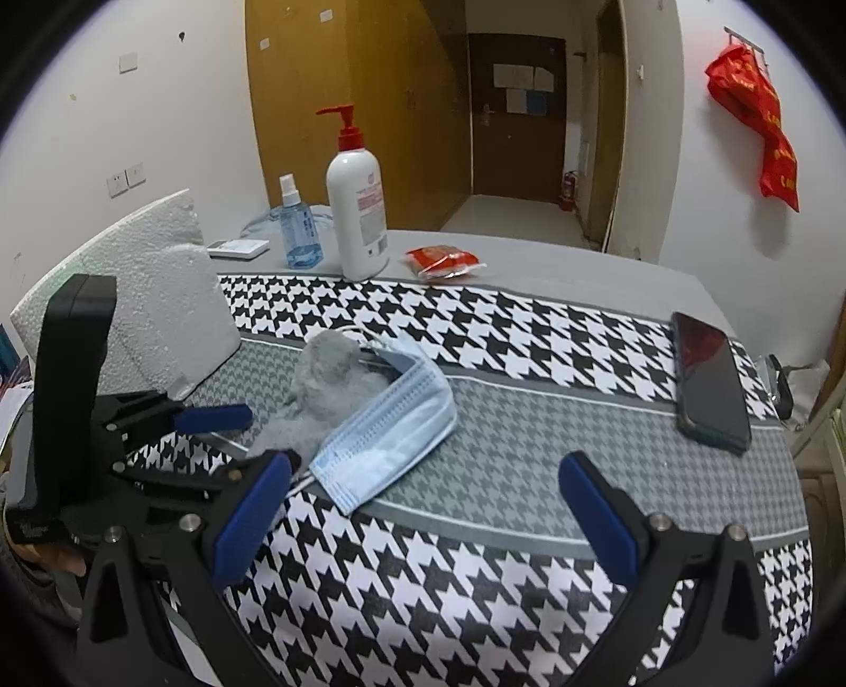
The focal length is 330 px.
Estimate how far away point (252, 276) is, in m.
0.402
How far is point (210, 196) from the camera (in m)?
1.084
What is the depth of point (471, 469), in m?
0.179
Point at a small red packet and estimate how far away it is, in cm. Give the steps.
Location: (433, 261)
Endpoints: (410, 266), (477, 257)
Apparent size = √((477 − 410)² + (266 − 257)²) = 68 px
True size ≈ 7.5 cm
Distance from the camera = focal length × true size / apparent size = 330 × 7.5 / 68 = 36.4 cm
